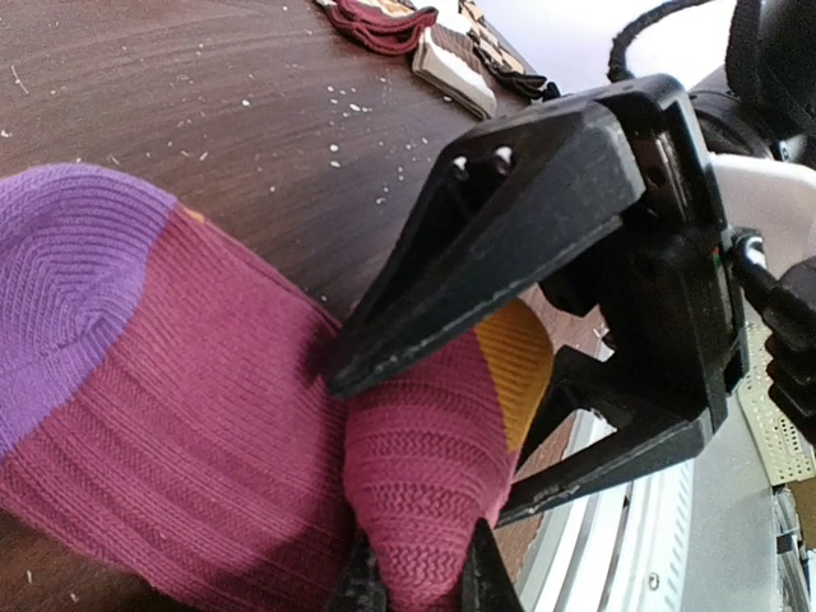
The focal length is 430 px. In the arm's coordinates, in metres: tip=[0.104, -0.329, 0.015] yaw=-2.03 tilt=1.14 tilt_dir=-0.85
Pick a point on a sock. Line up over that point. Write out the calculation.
Sock: pixel (435, 439)
Where the gripper would land: (423, 537)
Offset right in the image ≈ -0.012 m (measured parallel to the ground, though from here the point appears right of the landing spot)
Offset up in the image ≈ 0.018 m
Image right, in the arm's axes = (cos(yaw), sin(yaw)) = (cos(-2.03), sin(-2.03)) = (-0.443, -0.896)
Image up, in the arm's axes = (-sin(yaw), cos(yaw)) = (0.896, -0.443)
Move = offset right * image right + offset up * image up = -0.012 * (-0.443, -0.896) + 0.018 * (0.896, -0.443) = (0.021, 0.003) m
New position = tip + move = (0.104, -0.329) + (0.021, 0.003) = (0.125, -0.326) m
Length of the move = sqrt(0.021^2 + 0.003^2) = 0.021 m
Lined up already (within 0.02 m)? 0.021 >= 0.02, so no
